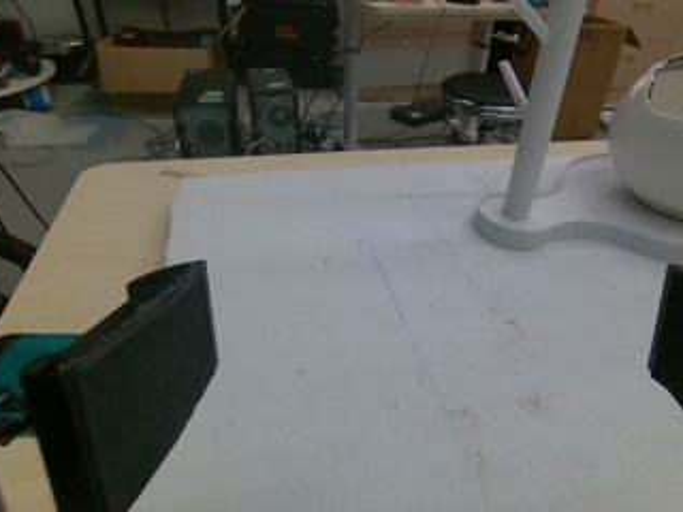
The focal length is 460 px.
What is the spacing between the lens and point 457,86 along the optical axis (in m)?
1.368

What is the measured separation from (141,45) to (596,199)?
2597 mm

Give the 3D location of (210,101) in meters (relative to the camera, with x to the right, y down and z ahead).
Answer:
(-0.393, -0.469, 1.446)

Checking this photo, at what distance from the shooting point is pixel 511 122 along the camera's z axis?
50.71 inches

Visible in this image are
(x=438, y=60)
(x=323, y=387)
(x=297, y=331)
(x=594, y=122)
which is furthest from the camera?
(x=438, y=60)

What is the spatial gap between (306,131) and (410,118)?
0.588 m

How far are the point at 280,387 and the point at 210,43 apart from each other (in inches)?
97.33

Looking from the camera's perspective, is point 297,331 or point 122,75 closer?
point 297,331

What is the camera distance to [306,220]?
0.342 metres

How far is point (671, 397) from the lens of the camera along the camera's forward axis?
0.703 ft

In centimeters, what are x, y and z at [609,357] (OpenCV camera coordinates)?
(14.5, 5.5, 23.7)

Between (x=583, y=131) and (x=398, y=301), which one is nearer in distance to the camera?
(x=398, y=301)

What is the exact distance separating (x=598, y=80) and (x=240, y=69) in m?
1.886

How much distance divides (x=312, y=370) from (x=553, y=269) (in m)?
0.177

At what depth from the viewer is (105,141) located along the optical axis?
6.835ft

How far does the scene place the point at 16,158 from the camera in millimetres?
1936

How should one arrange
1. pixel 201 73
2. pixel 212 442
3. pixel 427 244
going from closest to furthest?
pixel 212 442 < pixel 427 244 < pixel 201 73

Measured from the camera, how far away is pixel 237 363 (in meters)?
0.236

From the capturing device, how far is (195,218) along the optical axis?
13.52 inches

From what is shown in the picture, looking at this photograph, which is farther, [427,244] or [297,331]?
[427,244]

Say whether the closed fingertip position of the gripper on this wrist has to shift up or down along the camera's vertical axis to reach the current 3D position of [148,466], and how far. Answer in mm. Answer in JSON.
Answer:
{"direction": "down", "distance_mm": 23}

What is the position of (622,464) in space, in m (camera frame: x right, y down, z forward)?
(0.121, 0.090, 0.187)

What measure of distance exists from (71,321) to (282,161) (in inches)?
9.82

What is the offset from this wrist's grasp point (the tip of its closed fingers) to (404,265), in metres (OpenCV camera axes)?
(0.021, -0.001, 0.189)

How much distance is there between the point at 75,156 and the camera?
1.963 meters

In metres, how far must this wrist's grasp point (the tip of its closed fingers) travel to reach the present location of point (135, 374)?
0.067

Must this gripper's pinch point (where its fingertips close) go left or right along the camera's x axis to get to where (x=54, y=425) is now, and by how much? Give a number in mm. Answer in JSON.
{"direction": "left", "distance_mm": 54}
